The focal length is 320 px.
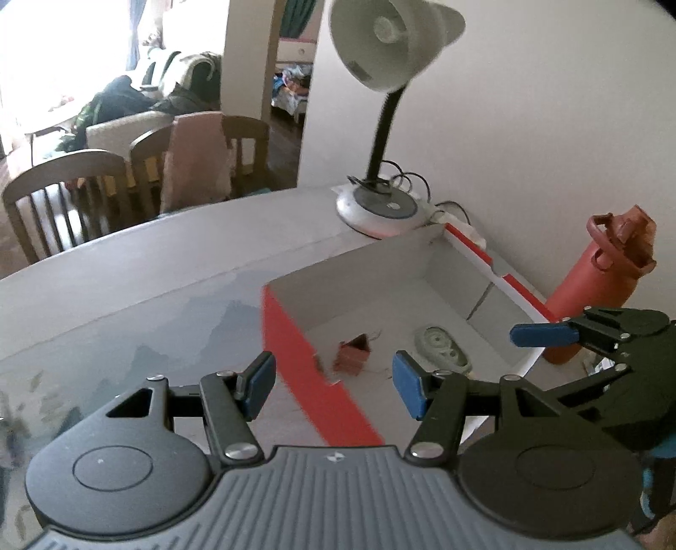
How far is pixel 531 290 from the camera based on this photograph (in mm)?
508

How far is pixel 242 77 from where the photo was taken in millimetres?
1560

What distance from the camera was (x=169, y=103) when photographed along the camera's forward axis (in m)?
1.323

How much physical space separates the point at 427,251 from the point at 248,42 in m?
1.788

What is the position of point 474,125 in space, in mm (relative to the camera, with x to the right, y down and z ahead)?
(291, -325, 554)

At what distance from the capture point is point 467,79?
1.693 ft

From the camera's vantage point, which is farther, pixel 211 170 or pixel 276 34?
pixel 276 34

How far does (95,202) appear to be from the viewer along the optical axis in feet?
4.474

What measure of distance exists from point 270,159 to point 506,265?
216.7 cm

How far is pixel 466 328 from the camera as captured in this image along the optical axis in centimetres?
41.1

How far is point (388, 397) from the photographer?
32.1 centimetres

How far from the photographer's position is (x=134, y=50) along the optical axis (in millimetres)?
2587

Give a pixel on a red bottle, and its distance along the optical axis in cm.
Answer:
(592, 284), 29.7 cm

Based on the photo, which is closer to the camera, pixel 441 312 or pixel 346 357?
pixel 346 357

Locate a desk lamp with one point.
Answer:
(380, 207)

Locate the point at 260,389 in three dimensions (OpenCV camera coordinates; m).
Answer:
(-0.026, 0.038, 0.104)

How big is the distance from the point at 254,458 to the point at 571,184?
62.1 cm

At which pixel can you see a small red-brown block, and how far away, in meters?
[353,351], 0.303 meters

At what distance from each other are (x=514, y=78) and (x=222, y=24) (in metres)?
1.697

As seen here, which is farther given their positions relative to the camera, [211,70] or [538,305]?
[211,70]
